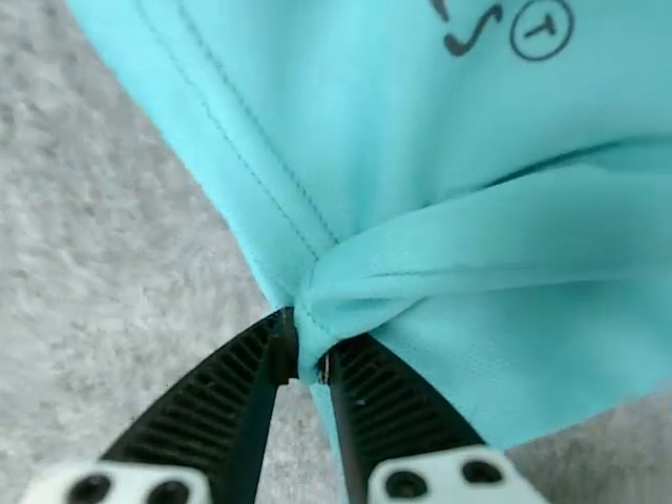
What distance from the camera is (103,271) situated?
131mm

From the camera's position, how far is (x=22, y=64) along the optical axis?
0.112m

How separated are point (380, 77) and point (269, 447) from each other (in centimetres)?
11.8

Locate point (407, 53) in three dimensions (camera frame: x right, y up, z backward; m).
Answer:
(0.018, 0.042, -0.104)

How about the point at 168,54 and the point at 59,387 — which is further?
the point at 59,387

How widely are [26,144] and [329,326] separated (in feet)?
0.285

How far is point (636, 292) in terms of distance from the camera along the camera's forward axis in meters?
0.124

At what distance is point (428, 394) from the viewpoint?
0.094 meters

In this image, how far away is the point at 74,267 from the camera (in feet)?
0.427

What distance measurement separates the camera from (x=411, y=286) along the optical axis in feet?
0.390

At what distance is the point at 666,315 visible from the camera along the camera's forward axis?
0.125 metres

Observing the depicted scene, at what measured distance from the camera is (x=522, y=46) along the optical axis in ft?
0.345

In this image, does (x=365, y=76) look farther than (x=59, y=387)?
No

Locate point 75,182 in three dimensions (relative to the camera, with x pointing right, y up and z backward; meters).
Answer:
(-0.063, 0.016, -0.121)

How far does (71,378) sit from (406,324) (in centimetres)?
10.2

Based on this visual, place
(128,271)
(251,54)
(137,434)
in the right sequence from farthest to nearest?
1. (128,271)
2. (251,54)
3. (137,434)

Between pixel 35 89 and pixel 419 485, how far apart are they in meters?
0.118

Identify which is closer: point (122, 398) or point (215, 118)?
point (215, 118)

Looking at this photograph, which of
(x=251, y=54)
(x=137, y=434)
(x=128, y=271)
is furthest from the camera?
(x=128, y=271)

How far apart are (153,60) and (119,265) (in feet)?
0.179

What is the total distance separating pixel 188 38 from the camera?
4.12 inches

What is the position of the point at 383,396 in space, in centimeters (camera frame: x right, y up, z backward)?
(1.2, -3.0, -9.4)

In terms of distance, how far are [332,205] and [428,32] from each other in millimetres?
45
